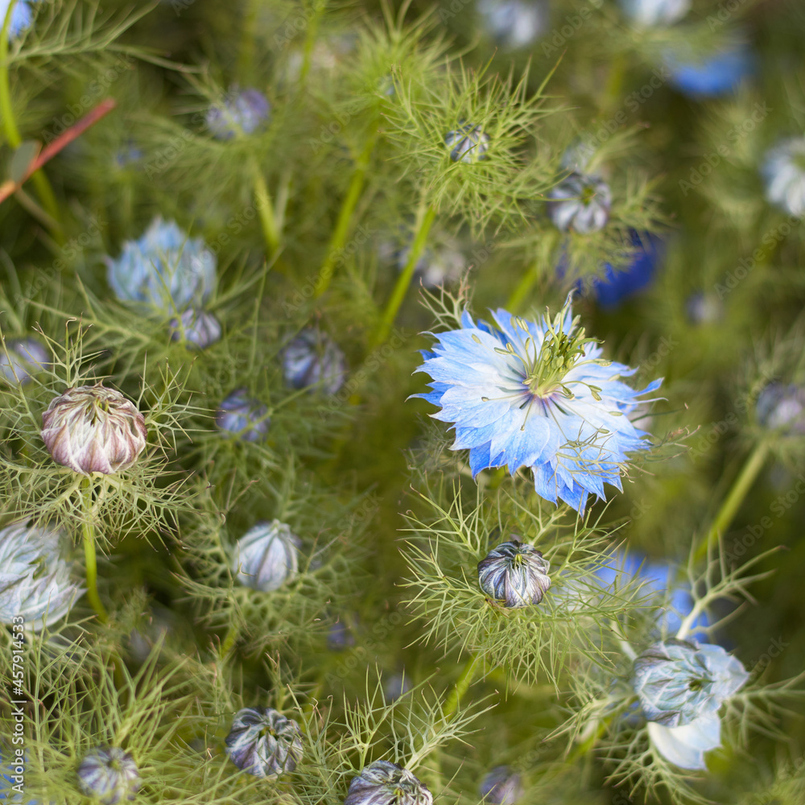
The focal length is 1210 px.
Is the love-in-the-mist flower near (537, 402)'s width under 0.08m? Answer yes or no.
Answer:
yes
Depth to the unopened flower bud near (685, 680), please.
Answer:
0.197m
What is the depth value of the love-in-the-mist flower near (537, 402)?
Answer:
0.201m
